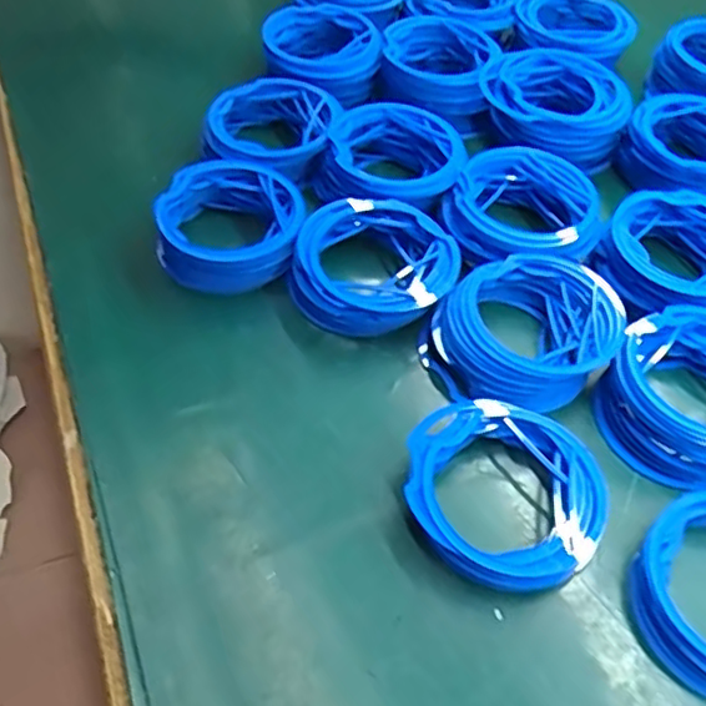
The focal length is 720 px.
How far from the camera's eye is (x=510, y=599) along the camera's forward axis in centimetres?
36.2

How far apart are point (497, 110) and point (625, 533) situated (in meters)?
0.349

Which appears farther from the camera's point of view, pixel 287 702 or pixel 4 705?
pixel 4 705

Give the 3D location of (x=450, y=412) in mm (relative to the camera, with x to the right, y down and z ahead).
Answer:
(54, 33, 400)

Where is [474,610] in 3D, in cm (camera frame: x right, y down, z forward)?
(6.1, 12.8, 36.0)

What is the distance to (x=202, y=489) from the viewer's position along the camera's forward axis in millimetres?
383

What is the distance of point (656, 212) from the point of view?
0.498m

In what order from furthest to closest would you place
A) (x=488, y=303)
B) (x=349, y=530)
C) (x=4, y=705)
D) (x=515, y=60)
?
(x=4, y=705)
(x=515, y=60)
(x=488, y=303)
(x=349, y=530)

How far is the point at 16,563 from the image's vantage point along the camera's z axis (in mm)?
1125

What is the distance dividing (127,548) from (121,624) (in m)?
0.038

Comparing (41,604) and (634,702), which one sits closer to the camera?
(634,702)

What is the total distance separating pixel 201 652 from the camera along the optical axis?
0.335 metres

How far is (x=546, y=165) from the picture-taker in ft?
1.716

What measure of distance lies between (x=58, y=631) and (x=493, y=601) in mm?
924

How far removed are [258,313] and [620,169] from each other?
312 mm

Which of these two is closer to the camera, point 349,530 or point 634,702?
point 634,702

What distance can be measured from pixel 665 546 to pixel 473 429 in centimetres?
11.2

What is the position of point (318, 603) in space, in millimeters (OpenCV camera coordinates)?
(-17, 124, 357)

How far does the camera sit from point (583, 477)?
0.382 meters

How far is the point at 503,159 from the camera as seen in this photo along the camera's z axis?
20.51 inches

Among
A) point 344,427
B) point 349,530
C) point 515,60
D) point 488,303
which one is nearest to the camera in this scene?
point 349,530

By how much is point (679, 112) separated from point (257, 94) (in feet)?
1.074

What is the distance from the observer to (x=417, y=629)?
353 millimetres
